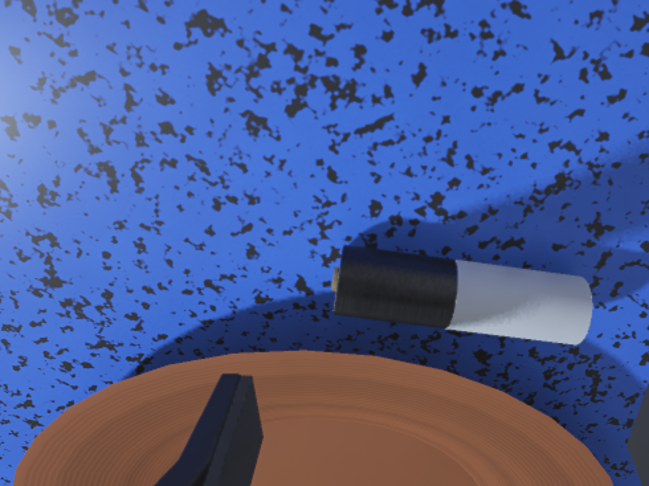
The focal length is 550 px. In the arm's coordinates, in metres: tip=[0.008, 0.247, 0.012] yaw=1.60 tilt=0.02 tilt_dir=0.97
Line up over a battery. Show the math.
Battery: at (461, 295)
Spot straight below the gripper: (439, 327)
Gap right in the image ≈ 0.004 m
Gap up in the image ≈ 0.012 m
Image right, in the arm's axes = (cos(yaw), sin(yaw)) = (cos(1.60), sin(1.60)) = (-0.029, 1.000)
Image up, in the arm's axes = (-sin(yaw), cos(yaw)) = (-1.000, -0.029)
Move = gap right × image right + gap up × image up = 0.004 × (-0.029, 1.000) + 0.012 × (-1.000, -0.029) = (-0.012, 0.004) m
Target = tip + move = (0.008, 0.247) + (-0.012, 0.004) = (-0.004, 0.251) m
Distance to move = √((-0.012)² + 0.004²) = 0.013 m
Lined up to begin with (within 0.02 m)? 0.013 < 0.02, so yes
